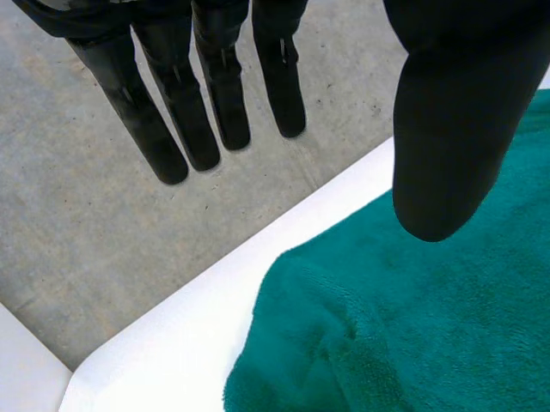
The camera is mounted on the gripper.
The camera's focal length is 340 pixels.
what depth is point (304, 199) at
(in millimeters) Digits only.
699
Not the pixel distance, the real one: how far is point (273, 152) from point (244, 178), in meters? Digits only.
0.078
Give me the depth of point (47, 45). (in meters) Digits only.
0.517
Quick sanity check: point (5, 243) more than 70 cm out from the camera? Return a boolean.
false
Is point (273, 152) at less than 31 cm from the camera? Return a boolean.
false
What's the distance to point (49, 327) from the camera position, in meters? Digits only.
0.567
